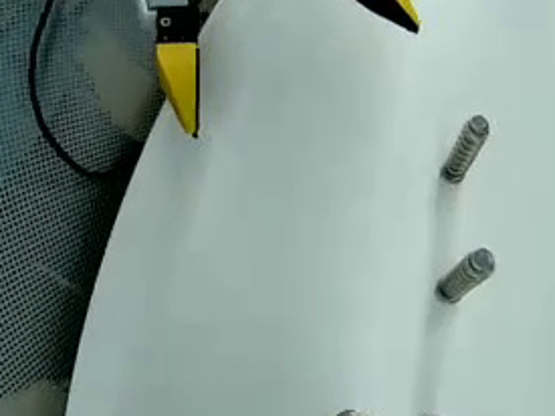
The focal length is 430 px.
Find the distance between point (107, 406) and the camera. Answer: I'd estimate 22.2 centimetres.
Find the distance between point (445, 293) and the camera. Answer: I'd estimate 23.5 centimetres.
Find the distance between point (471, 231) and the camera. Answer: I'd estimate 25.1 centimetres.
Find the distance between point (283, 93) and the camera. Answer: I'd estimate 31.0 centimetres.
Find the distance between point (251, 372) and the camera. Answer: I'd estimate 22.7 centimetres.
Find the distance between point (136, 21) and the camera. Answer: I'd estimate 31.3 centimetres.
